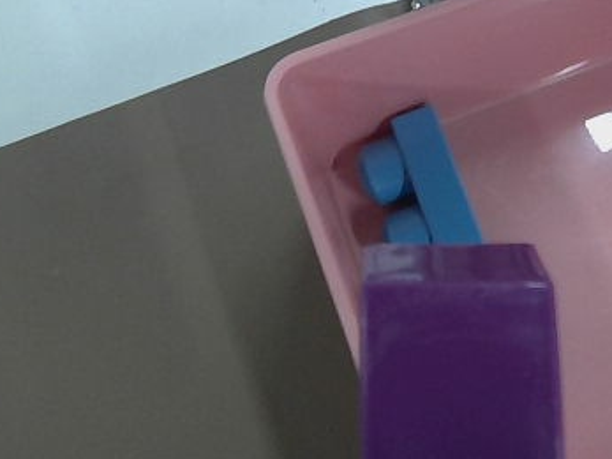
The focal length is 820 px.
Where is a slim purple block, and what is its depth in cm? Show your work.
Location: (462, 436)
Edges: (364, 411), (561, 411)
Span in pixels = 561 - 364 = 197 px
Real span ≈ 2.9 cm
Depth = focal length · real span / span in pixels = 820 · 2.9 / 197 = 12.1 cm
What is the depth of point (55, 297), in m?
0.360
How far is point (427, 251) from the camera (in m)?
0.134
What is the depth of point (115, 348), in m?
0.354
